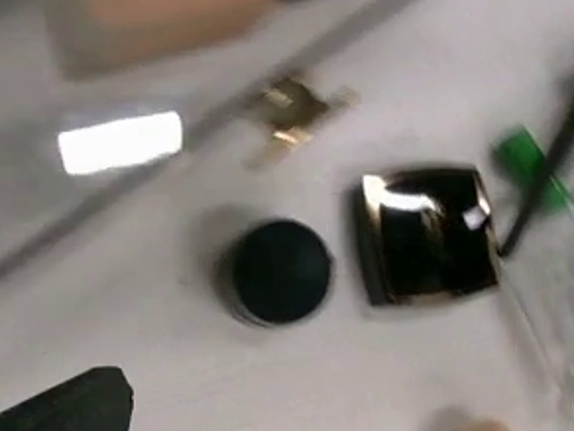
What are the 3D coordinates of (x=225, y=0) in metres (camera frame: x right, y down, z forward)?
(-0.018, -0.064, 0.246)

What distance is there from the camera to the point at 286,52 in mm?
374

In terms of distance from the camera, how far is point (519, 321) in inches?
15.08

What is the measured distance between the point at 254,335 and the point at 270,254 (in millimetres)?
45

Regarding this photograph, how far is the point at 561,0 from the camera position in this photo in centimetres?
42.5

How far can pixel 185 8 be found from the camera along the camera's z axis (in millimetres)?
244

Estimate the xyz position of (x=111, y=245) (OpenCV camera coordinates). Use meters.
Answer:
(-0.073, 0.013, 0.336)

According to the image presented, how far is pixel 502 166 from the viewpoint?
39.6 cm

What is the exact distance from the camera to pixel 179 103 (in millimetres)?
356

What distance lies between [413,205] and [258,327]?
91 millimetres

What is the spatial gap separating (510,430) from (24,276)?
0.237 m

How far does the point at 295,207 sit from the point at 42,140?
11.0cm

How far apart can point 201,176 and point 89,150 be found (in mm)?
47

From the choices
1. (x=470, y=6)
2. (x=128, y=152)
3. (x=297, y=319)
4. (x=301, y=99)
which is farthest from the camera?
(x=470, y=6)

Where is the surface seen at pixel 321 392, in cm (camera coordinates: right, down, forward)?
(1.6, 8.1, 34.9)

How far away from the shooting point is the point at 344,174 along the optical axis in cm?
37.1

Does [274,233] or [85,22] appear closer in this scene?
[85,22]

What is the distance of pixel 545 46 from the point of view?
0.417 m

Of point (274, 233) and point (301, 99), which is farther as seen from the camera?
point (274, 233)

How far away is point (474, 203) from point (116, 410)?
26.0 centimetres

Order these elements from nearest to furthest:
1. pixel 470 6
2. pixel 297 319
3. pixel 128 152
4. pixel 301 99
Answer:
pixel 301 99 < pixel 297 319 < pixel 128 152 < pixel 470 6

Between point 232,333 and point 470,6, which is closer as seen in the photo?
point 232,333

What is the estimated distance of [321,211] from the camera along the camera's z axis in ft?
1.196
